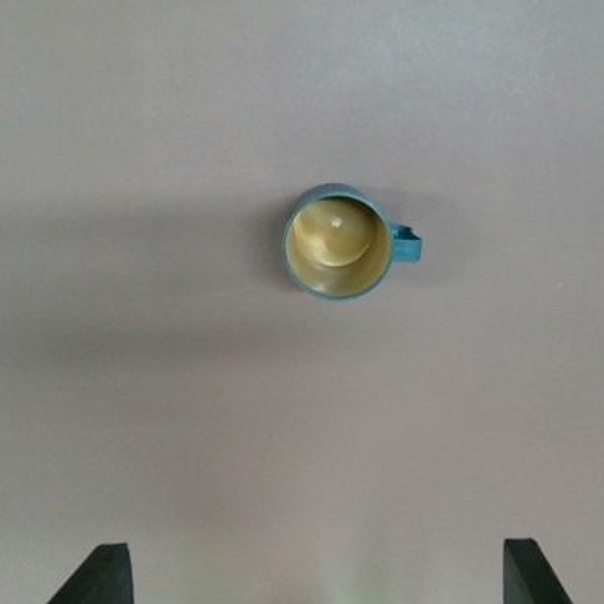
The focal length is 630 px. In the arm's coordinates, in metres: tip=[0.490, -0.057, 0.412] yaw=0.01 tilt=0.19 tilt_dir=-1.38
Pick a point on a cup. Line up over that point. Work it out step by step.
Cup: pixel (343, 245)
Spot straight below the gripper: (326, 252)
Offset right in the image ≈ 0.015 m
Offset up in the image ≈ 0.005 m
Image right, in the arm's axes = (cos(yaw), sin(yaw)) = (cos(0.01), sin(0.01)) = (1.000, 0.010)
Image up, in the arm's axes = (-sin(yaw), cos(yaw)) = (-0.010, 1.000)
Move = offset right × image right + offset up × image up = 0.015 × (1.000, 0.010) + 0.005 × (-0.010, 1.000) = (0.015, 0.005) m
New position = tip + move = (0.490, -0.057) + (0.015, 0.005) = (0.505, -0.052) m
Length of the move = √(0.015² + 0.005²) = 0.016 m
Already lined up (within 0.02 m)? 0.016 < 0.02, so yes
